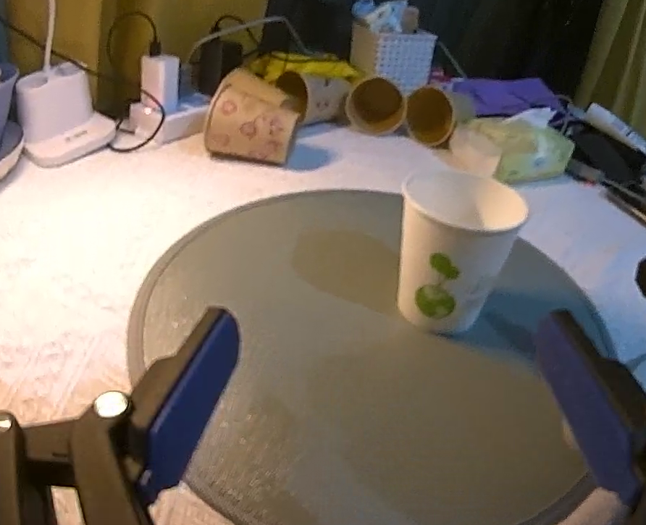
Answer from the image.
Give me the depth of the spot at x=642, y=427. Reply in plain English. The distance from the camera to the spot at x=642, y=427 comes out to 2.5 inches.
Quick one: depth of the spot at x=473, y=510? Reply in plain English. Along the camera's viewing axis, the spot at x=473, y=510 is 6.8 inches out.
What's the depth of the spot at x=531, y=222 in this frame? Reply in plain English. The spot at x=531, y=222 is at a depth of 15.4 inches.
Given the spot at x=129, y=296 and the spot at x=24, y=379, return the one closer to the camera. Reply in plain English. Of the spot at x=129, y=296 and the spot at x=24, y=379, the one in front from the camera's view is the spot at x=24, y=379.
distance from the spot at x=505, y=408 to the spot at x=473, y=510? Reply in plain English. The 3D distance between the spot at x=505, y=408 and the spot at x=473, y=510 comes to 2.6 inches.
